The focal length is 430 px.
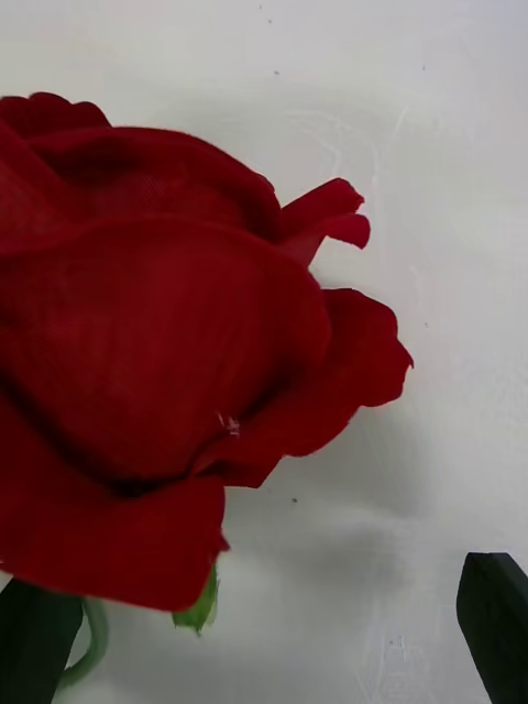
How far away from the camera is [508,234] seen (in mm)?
113

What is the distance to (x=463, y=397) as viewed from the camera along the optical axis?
11.6 cm

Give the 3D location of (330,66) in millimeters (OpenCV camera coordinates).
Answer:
(19, -75, 111)

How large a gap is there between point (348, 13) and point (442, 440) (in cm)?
11.5

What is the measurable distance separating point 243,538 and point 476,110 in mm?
130

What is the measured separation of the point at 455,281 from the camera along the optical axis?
0.375 ft

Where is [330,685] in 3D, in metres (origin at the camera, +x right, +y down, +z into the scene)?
(0.021, 0.095, 0.122)

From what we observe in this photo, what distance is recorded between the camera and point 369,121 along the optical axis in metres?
0.112

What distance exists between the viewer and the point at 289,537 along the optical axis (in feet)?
0.392

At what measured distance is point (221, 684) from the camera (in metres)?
0.123

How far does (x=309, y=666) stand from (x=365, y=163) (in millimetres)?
140

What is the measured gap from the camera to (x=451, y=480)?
0.118m

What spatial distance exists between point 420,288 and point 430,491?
5.5 cm

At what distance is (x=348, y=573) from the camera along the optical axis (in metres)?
0.120

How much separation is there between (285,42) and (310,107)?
0.018 meters

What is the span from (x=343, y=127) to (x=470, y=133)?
0.109 ft

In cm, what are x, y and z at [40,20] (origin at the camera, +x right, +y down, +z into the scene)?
(-5.7, -8.6, 11.1)

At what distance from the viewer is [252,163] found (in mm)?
113
